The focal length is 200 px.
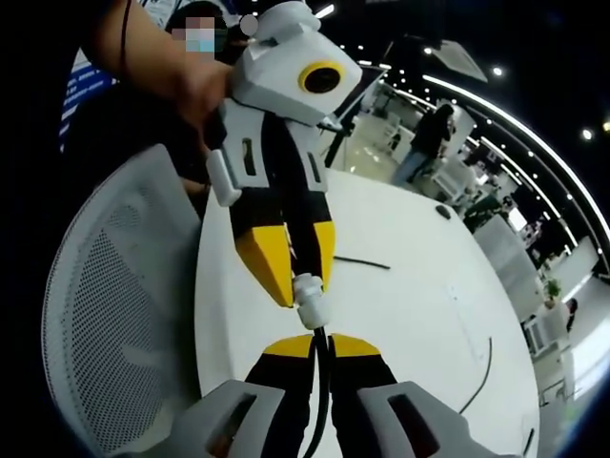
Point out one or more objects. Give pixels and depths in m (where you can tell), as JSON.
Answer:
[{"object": "thin black cable", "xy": [322, 391]}, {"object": "gland", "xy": [311, 296], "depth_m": 0.112}]

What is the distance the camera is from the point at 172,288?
229 millimetres

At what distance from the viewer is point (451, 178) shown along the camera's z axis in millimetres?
2334

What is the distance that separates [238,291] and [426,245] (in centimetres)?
54.7

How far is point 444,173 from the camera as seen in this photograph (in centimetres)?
239.9

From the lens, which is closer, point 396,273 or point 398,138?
point 396,273

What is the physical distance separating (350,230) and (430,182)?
10.166 feet

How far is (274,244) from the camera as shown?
0.355 ft

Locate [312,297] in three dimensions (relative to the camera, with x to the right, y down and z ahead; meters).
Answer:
(-0.001, 0.034, 0.111)

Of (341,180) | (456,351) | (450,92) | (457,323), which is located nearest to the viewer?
(456,351)

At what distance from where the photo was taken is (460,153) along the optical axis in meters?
4.29

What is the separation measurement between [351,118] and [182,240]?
2.183 ft

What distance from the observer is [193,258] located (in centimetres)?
29.0

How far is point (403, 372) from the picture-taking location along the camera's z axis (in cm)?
26.4

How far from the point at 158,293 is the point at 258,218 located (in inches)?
8.74

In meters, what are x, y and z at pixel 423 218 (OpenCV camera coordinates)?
(0.422, -0.073, 0.694)

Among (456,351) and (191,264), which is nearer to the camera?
(191,264)

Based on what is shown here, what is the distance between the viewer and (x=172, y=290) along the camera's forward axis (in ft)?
0.74
